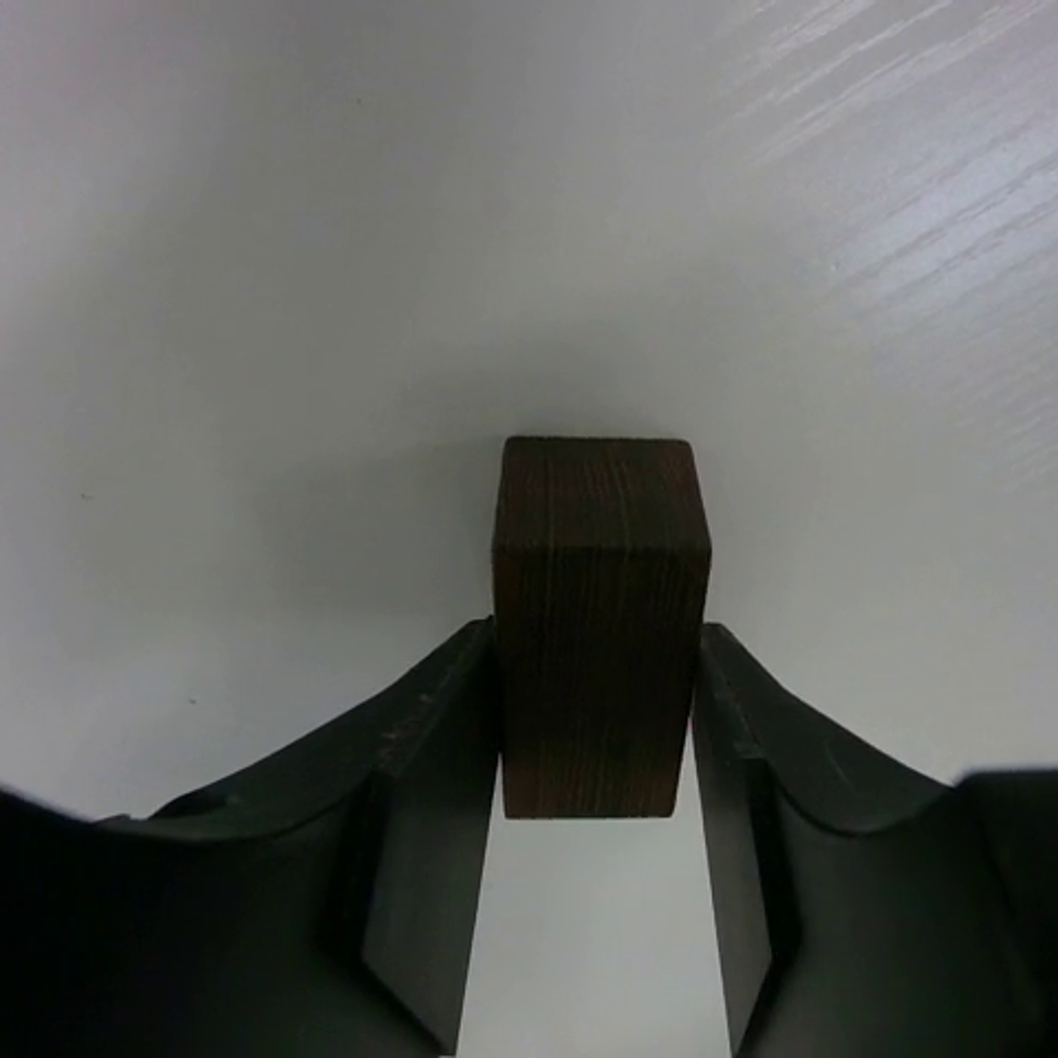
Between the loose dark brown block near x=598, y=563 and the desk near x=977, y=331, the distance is 6.8 centimeters.
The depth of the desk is 13.0 centimeters.
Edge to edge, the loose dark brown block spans 2.8 centimeters.
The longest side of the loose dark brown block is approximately 6.4 centimeters.
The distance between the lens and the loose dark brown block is 11.4 centimeters.
